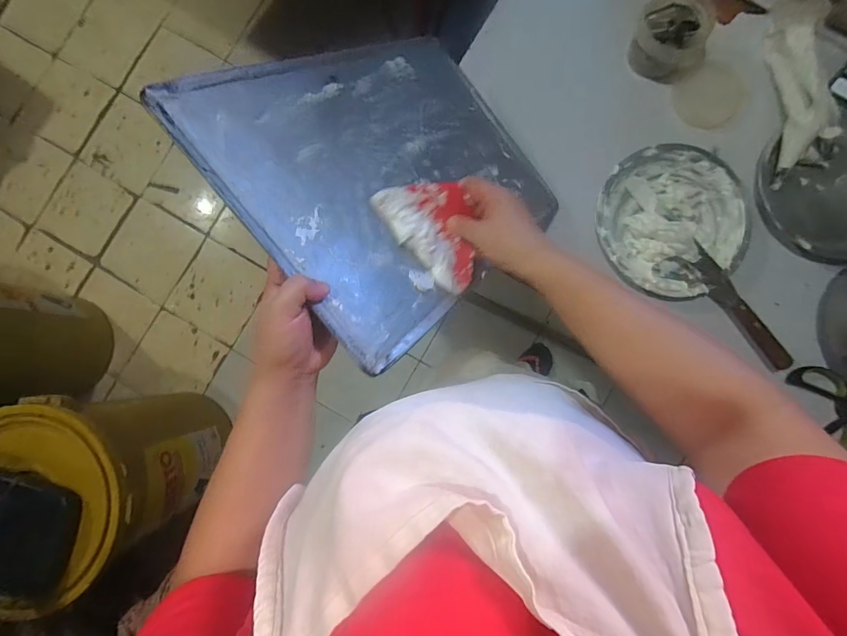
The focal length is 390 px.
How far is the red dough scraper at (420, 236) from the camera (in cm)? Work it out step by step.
Endpoints: (383, 189), (460, 294)
Real size: about 14.9 cm
Size in pixels = sqrt((460 - 383)^2 + (294 - 189)^2) = 130 px
Distance = focal length * real size / size in pixels = 390 * 14.9 / 130 = 44.7 cm
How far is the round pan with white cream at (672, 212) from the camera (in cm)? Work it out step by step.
Endpoints: (672, 143), (672, 300)
Real size: about 25.1 cm
Size in pixels = 300 - 143 = 157 px
Distance = focal length * real size / size in pixels = 390 * 25.1 / 157 = 62.4 cm
